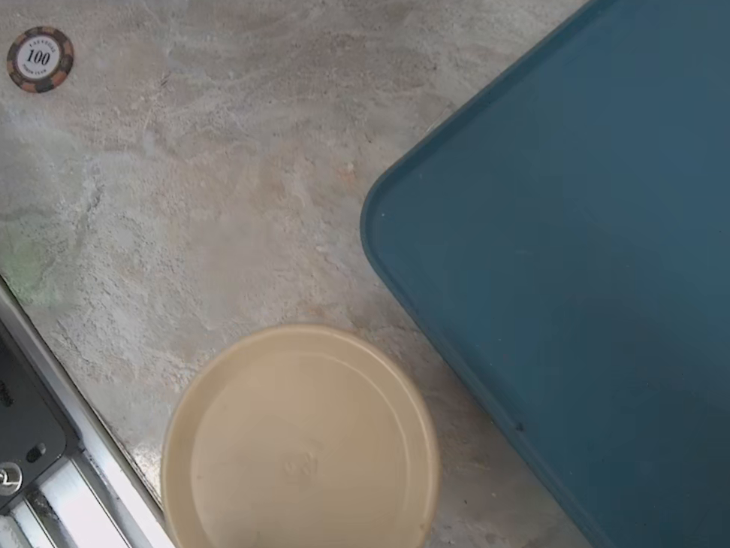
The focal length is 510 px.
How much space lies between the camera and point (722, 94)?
0.983 ft

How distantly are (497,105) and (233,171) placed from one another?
14.9cm

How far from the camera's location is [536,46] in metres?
0.299

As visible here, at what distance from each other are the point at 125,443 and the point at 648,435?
0.260m

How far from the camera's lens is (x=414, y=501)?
134mm

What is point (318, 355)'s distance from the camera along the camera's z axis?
14.9 centimetres

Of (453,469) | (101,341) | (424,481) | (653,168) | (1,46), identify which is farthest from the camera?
(1,46)

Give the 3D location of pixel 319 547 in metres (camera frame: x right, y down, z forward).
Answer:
(-0.013, 0.073, 0.133)

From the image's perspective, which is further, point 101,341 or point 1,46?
point 1,46

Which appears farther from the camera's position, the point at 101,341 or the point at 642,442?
the point at 101,341

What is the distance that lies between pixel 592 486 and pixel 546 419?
3.5 centimetres

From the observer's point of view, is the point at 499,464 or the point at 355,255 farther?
the point at 355,255

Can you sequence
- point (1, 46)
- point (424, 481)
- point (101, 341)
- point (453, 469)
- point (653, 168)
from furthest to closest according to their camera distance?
1. point (1, 46)
2. point (653, 168)
3. point (101, 341)
4. point (453, 469)
5. point (424, 481)

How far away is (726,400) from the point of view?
24.8cm

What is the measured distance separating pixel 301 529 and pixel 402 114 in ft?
0.743

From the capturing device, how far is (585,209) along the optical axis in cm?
27.9

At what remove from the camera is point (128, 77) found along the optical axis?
314 mm

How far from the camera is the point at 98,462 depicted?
24.2cm

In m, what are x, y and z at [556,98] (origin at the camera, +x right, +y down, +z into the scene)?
(0.101, -0.084, 0.300)

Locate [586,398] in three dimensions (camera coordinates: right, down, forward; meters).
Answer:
(0.106, 0.058, 0.248)

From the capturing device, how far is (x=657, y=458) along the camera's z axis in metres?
0.239

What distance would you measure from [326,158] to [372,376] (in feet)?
0.567

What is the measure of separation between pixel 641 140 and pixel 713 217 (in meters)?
0.051
